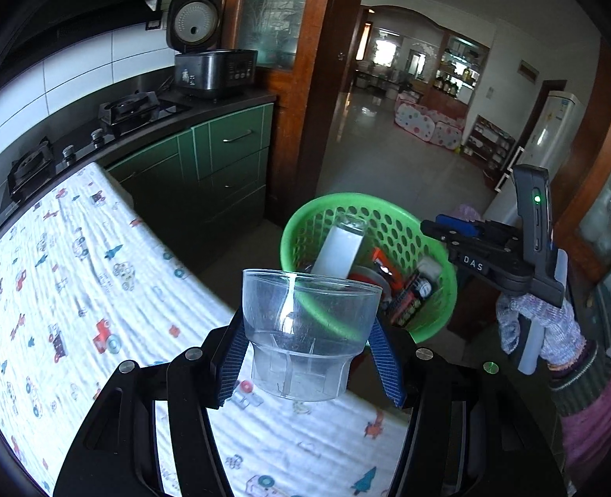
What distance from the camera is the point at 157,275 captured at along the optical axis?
237mm

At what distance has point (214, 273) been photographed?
1115 mm

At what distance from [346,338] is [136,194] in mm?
743

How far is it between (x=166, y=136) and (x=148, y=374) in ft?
2.400

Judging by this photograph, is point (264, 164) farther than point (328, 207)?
Yes

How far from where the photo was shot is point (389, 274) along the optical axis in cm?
41.5

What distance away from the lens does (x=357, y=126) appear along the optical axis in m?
2.828

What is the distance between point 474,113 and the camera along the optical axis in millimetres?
2679

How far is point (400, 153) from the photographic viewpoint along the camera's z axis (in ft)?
8.100

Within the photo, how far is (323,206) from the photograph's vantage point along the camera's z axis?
1.289ft

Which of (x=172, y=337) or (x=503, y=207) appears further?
(x=503, y=207)

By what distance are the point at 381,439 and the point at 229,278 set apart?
1.049 meters

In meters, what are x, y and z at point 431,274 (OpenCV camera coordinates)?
(0.203, 0.043, 0.349)

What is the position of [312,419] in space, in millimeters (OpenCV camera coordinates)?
(6, 147, 170)

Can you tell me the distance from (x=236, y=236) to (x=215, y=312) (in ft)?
3.351

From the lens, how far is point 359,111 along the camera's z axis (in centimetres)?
338.8

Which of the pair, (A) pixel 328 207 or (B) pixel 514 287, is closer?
(B) pixel 514 287
